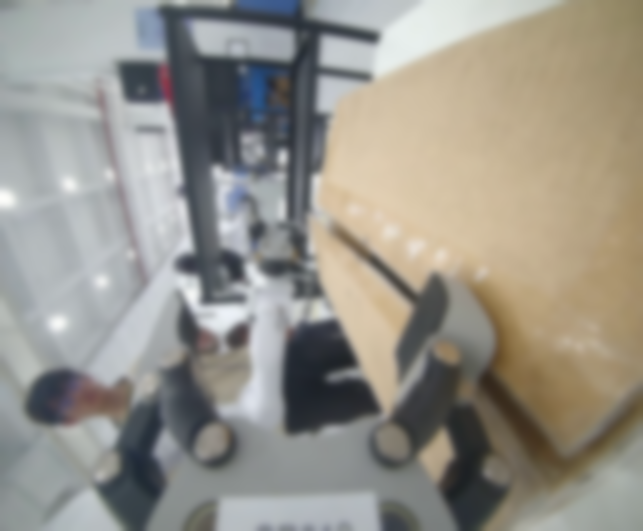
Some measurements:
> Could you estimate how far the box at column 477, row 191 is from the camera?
9.5cm
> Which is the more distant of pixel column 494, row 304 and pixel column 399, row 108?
pixel column 399, row 108
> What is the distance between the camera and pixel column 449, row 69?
11.5cm
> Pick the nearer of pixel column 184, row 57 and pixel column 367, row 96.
pixel column 367, row 96
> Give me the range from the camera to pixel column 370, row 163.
17.5cm
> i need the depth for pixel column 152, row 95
315.4cm
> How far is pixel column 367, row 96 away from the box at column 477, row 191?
13.3cm
